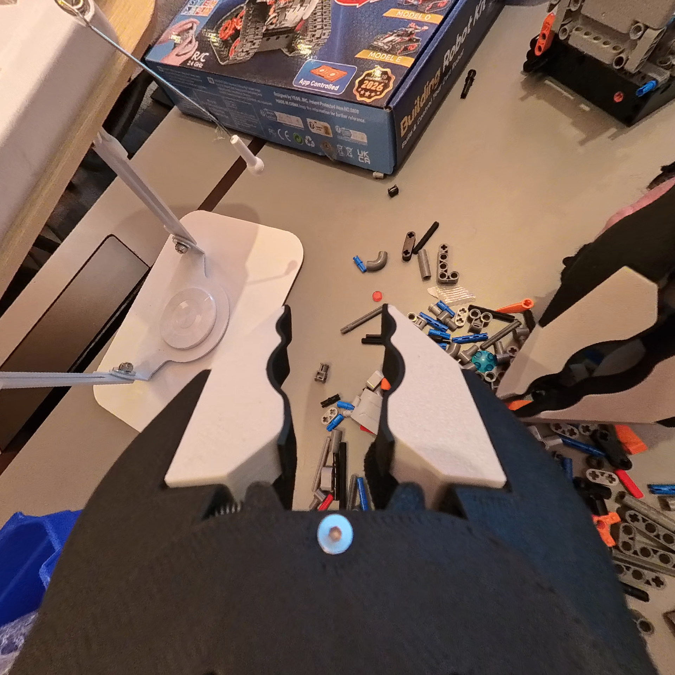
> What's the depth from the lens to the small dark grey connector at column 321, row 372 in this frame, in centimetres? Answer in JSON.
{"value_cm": 22.6}
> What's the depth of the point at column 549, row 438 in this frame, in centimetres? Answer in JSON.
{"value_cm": 17.7}
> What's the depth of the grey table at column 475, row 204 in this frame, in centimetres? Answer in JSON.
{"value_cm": 23.4}
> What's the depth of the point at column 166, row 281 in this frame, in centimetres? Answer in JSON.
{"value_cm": 29.7}
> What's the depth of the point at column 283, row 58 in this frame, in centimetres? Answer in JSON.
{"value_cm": 24.9}
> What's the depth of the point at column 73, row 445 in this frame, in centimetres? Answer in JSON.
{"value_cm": 28.3}
